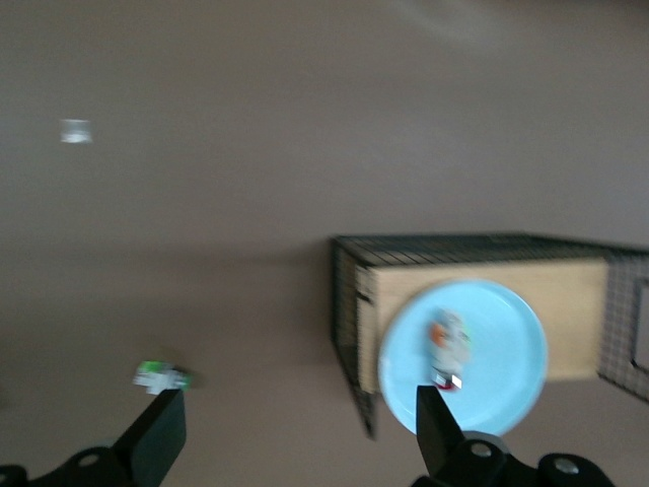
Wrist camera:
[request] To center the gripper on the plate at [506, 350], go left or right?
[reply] Right
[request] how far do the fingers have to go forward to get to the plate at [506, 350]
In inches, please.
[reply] 10.4 in
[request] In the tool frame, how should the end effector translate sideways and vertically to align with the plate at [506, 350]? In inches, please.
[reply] Right 8.2 in / down 3.0 in
